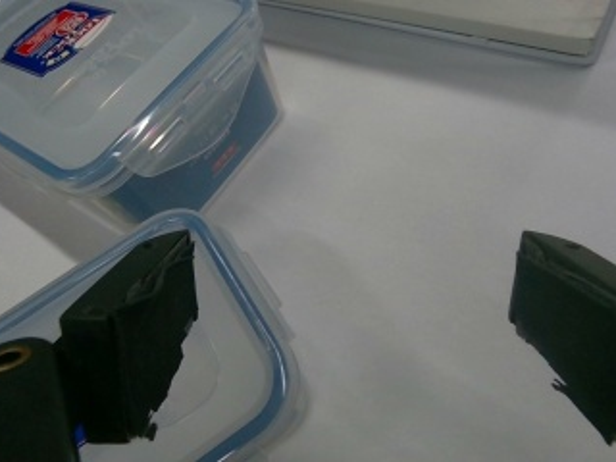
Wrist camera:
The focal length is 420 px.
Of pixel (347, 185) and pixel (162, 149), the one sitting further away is pixel (347, 185).
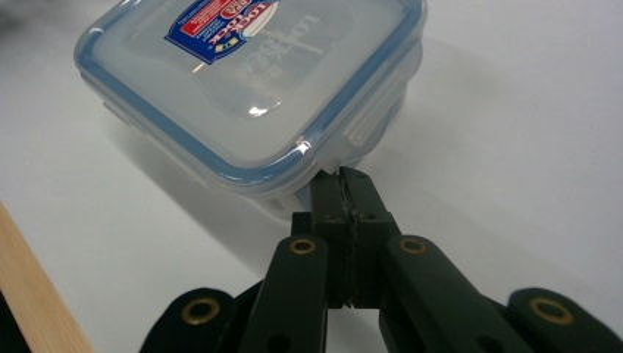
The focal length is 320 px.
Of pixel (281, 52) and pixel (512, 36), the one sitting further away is pixel (512, 36).
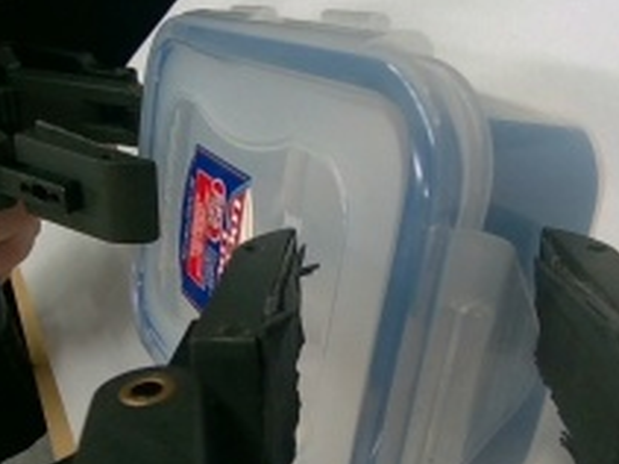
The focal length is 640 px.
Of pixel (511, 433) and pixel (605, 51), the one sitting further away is pixel (605, 51).
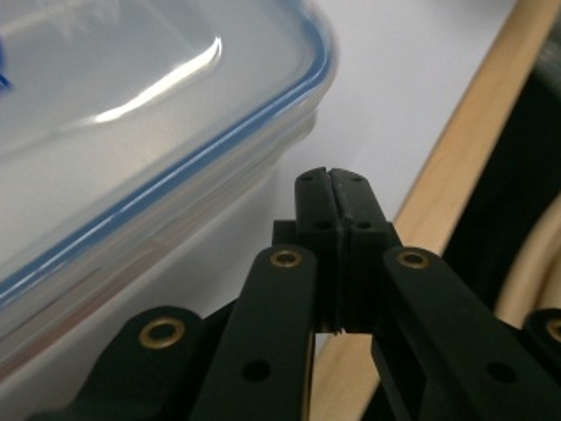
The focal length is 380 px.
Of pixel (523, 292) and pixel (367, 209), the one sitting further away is pixel (523, 292).
